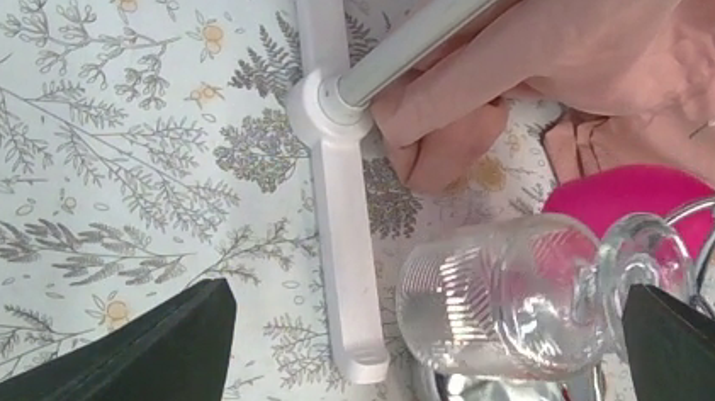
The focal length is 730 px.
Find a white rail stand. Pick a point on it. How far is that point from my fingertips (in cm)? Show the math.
Where the fingertips would meet: at (431, 297), depth ≈ 14.9 cm
White rail stand: at (330, 124), depth ≈ 48.7 cm
Forward = object depth − fingertip depth = 48.7 − 14.9 = 33.8 cm
Right of the fingertips ≈ -7.2 cm
Down from the fingertips ≈ -7.2 cm
Distance = √(forward² + right² + down²) = √(33.8² + (-7.2)² + (-7.2)²) = 35.3 cm
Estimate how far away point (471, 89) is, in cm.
40.8
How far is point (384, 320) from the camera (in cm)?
49.8
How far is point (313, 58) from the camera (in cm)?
50.4
